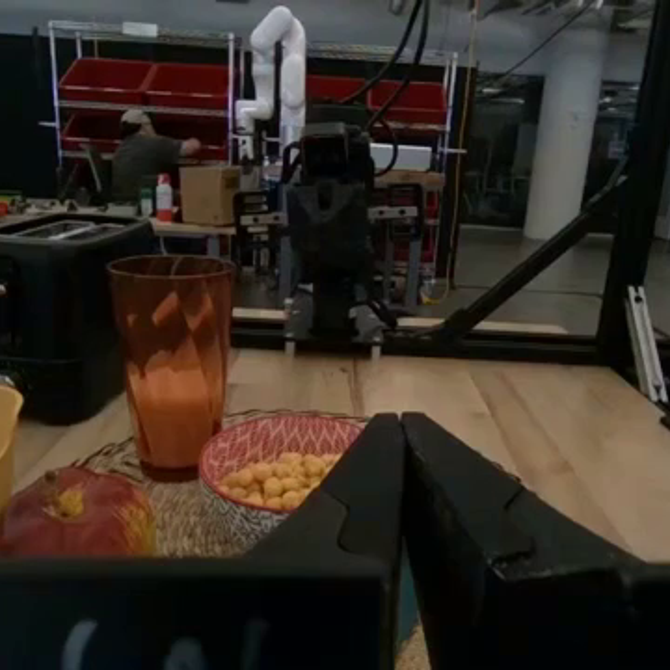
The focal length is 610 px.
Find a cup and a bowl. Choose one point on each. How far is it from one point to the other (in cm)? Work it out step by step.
Cup: at (170, 289), depth ≈ 40.5 cm
Bowl: at (302, 434), depth ≈ 41.5 cm
Gap in the image plane ≈ 13.2 cm
Depth gap = 41.5 - 40.5 = 1.0 cm
Total distance = √(gap in the image plane² + depth gap²) = √(13.2² + 1.0²) = 13.2 cm
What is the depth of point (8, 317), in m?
0.514
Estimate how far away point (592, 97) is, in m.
5.429
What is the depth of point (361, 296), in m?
0.764
